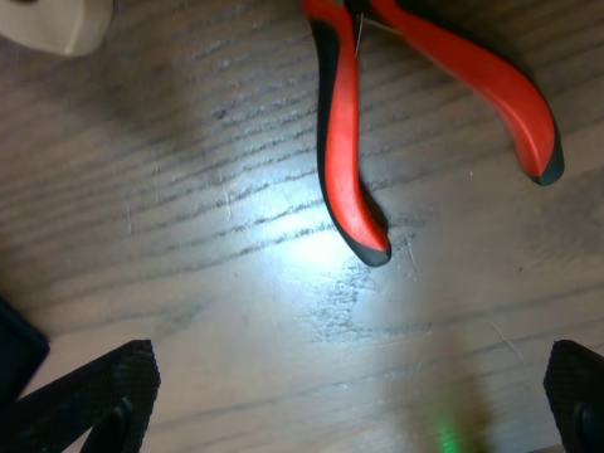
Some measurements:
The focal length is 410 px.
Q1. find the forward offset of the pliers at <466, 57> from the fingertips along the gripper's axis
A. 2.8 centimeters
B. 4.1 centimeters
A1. B.

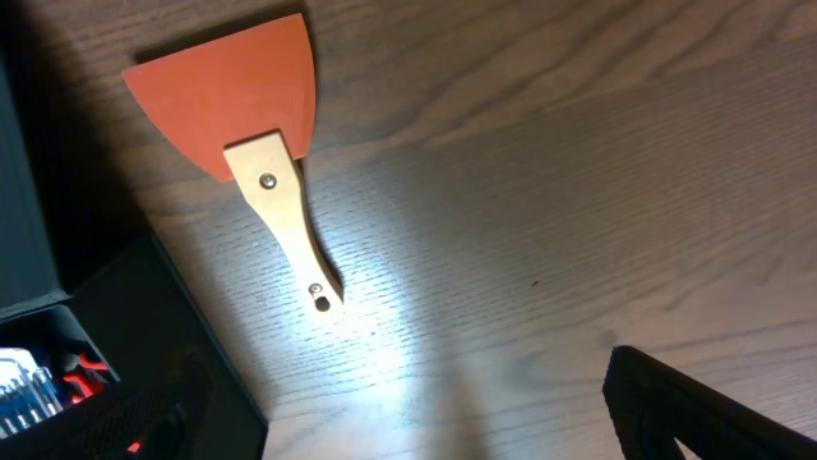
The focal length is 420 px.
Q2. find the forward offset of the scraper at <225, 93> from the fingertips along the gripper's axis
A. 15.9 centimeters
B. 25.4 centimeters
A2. A.

